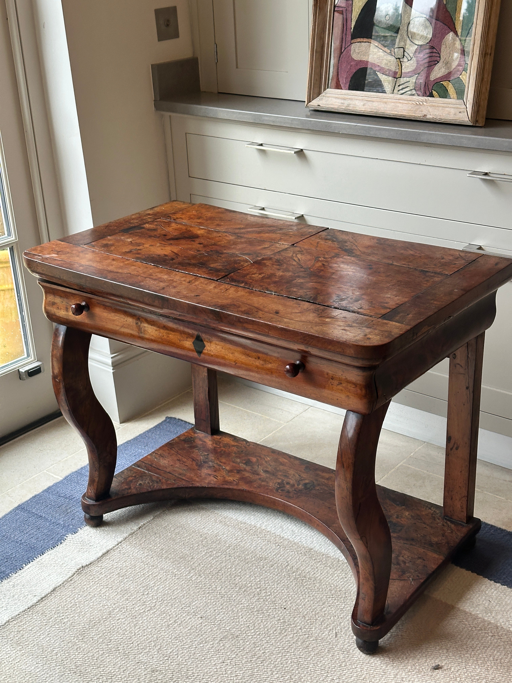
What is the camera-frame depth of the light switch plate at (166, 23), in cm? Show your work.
Edges: (165, 7), (169, 39)
True span across the view: about 11.6 cm
Apparent span = sqrt((169 - 165)^2 + (39 - 7)^2) = 32 px
Focal length: about 730 px
Depth = focal length * true span / apparent span = 730 * 11.6 / 32 = 264.6 cm
